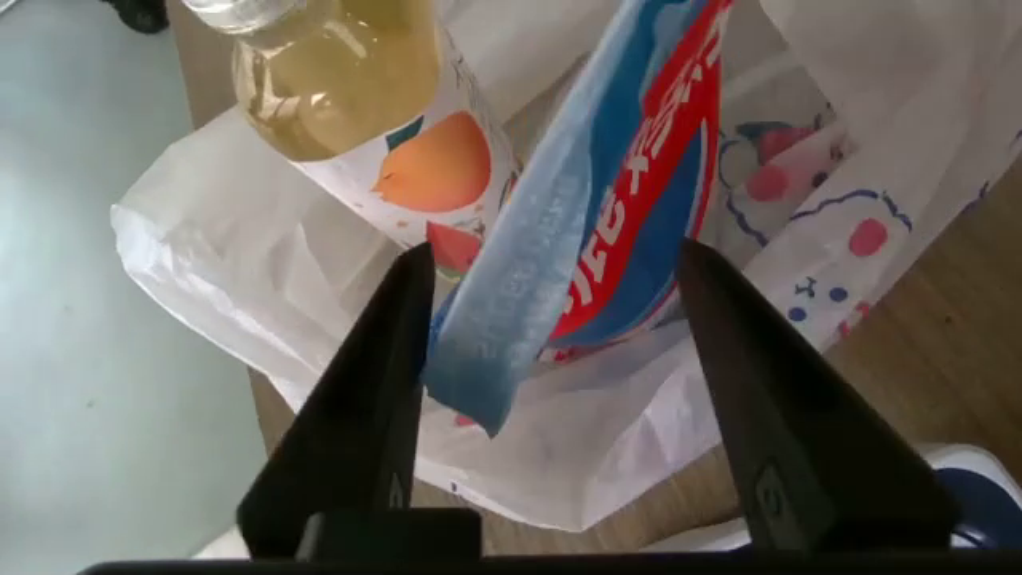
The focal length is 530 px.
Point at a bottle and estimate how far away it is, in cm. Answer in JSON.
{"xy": [360, 98], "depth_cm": 14.3}
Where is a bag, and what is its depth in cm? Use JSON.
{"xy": [903, 150], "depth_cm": 13.9}
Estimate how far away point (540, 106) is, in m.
0.267
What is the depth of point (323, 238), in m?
0.237
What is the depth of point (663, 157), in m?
0.122
